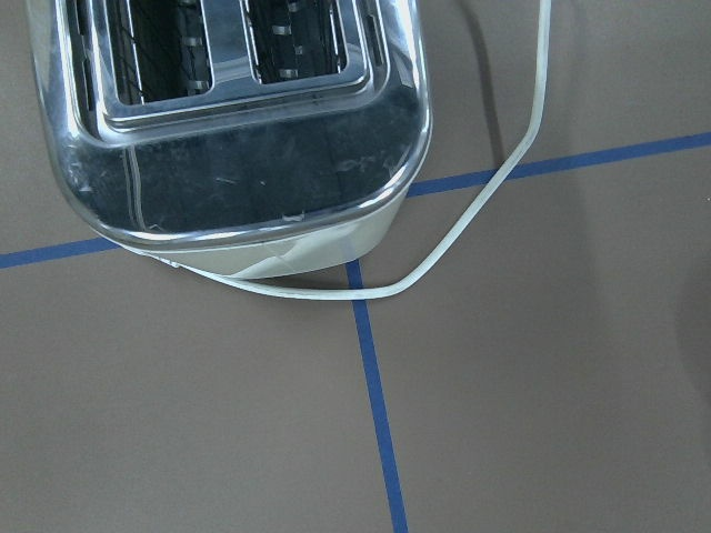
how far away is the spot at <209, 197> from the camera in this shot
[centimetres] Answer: 19.2 cm
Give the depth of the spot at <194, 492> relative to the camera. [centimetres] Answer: 35.5 cm
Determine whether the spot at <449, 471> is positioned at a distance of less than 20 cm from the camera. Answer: no
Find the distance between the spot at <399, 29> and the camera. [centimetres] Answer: 20.1 cm
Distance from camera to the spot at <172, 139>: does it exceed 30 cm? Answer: no
